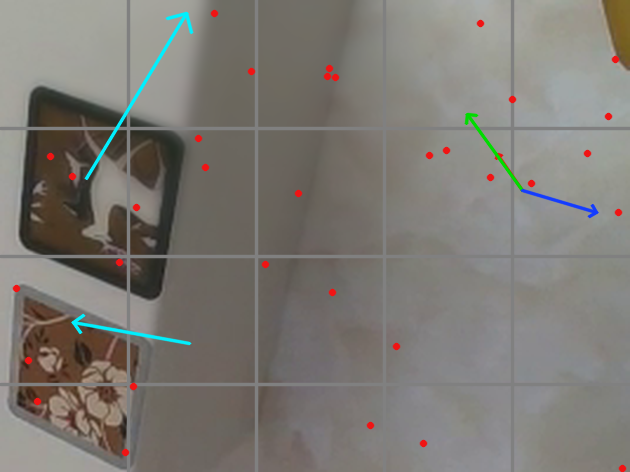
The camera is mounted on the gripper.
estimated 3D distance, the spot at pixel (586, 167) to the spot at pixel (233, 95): 3.8 in
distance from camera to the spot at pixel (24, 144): 8.2 in
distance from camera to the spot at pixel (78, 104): 7.8 in
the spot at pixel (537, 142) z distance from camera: 9.7 in
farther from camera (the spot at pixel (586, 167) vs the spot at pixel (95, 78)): The spot at pixel (586, 167)
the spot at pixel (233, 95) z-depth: 8.0 in
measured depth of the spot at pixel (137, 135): 7.6 in
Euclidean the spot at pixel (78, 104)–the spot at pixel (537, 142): 4.6 in
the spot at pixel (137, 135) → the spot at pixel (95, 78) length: 0.6 in
